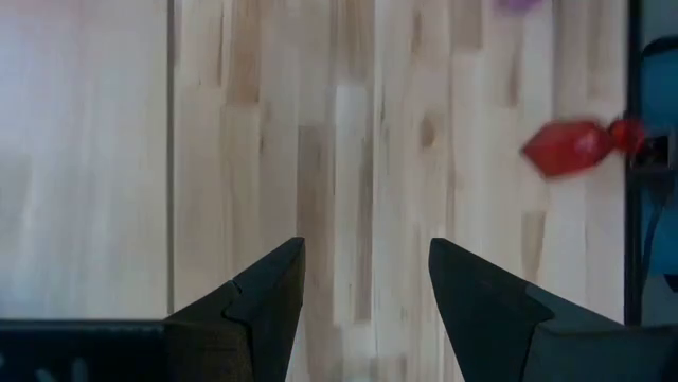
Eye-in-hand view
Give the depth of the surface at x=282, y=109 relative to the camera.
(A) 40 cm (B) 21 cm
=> A
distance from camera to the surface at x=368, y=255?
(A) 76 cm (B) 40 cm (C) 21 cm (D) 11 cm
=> B
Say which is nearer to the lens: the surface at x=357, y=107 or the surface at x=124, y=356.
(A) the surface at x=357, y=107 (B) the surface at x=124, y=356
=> B
